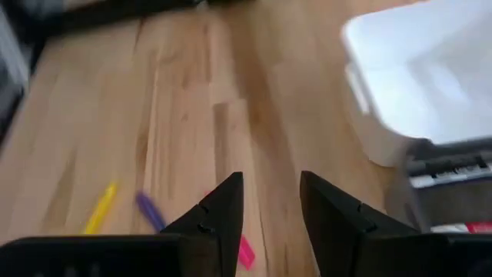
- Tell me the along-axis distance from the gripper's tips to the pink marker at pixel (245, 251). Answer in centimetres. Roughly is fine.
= 9
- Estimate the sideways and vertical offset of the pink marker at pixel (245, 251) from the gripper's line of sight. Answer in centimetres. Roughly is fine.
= 2 to the left and 13 down
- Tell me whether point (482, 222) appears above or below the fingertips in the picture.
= below
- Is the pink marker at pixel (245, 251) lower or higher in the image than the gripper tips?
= lower
